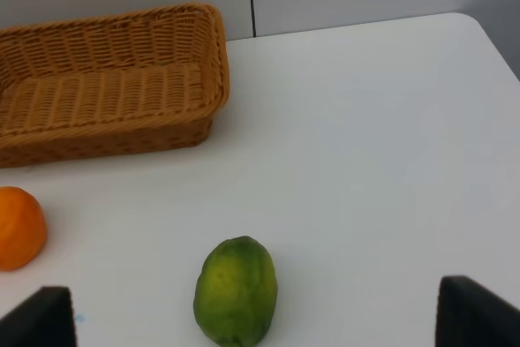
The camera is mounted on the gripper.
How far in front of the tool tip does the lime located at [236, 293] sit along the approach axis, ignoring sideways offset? 20.3cm or so.
